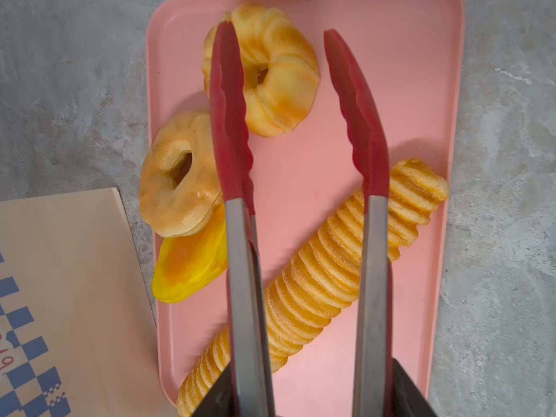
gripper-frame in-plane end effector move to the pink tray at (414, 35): right by 7.5 centimetres, up by 10.6 centimetres
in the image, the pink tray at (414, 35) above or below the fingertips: above
